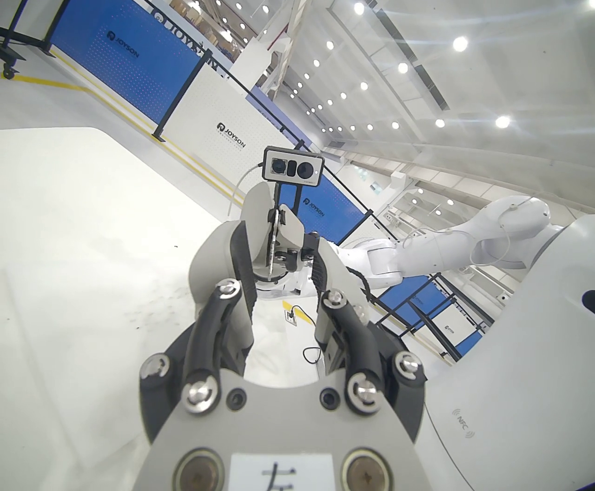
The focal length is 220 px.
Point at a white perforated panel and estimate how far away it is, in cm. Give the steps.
Pixel: (209, 112)
Endpoints: (199, 162), (250, 103)
Size in pixels = √((250 − 199)² + (162 − 103)²) = 78 px
True size ≈ 91.7 cm
Distance from the camera = focal length × true size / size in pixels = 220 × 91.7 / 78 = 258.6 cm
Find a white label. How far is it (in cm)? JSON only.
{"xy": [280, 472], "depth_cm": 4.7}
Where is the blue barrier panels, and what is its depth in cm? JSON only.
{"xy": [139, 69], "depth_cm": 220.3}
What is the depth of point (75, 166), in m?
0.354
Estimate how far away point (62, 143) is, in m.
0.367
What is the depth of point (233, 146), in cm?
267.0
